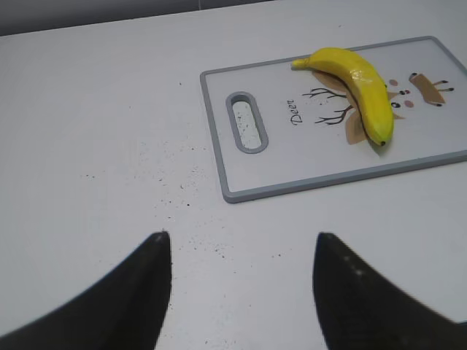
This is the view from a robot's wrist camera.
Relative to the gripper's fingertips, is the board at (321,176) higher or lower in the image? higher
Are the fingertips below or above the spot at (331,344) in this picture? above
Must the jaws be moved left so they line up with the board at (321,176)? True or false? false
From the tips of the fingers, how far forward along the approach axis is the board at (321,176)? 272 millimeters
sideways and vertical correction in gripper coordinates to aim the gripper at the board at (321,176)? right 92 millimeters, then down 80 millimeters
